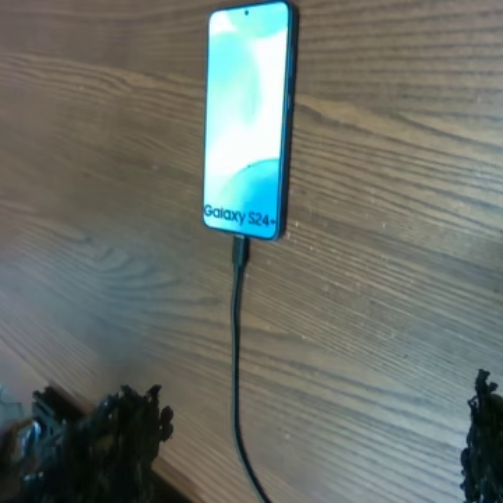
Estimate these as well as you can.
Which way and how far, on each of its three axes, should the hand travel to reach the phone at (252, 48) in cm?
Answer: left 4.6 centimetres, up 6.8 centimetres and forward 26.3 centimetres
